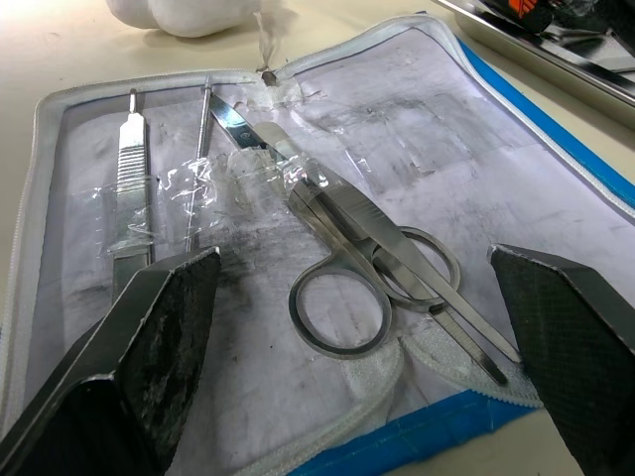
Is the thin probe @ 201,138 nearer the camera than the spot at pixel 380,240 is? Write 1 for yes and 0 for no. 0
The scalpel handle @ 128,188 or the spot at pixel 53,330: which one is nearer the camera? The spot at pixel 53,330
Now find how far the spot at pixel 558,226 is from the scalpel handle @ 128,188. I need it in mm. 131 millimetres
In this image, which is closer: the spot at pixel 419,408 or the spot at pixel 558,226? The spot at pixel 419,408
